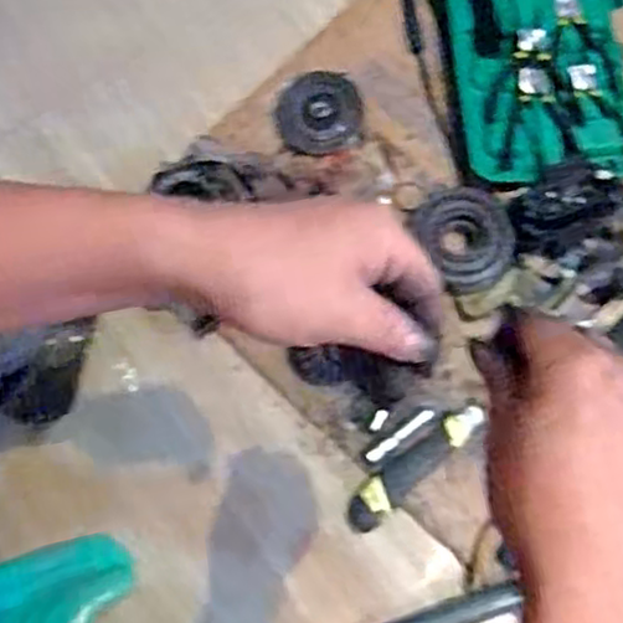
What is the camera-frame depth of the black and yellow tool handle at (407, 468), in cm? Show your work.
Opposite edges: (349, 525), (478, 404)
Real size parallel to the image plane: about 17.6 cm
Size in the image = sqrt((478 - 349)^2 + (525 - 404)^2) = 177 px
Focal length: about 830 px
Depth = focal length * real size / size in the image = 830 * 17.6 / 177 = 82.5 cm
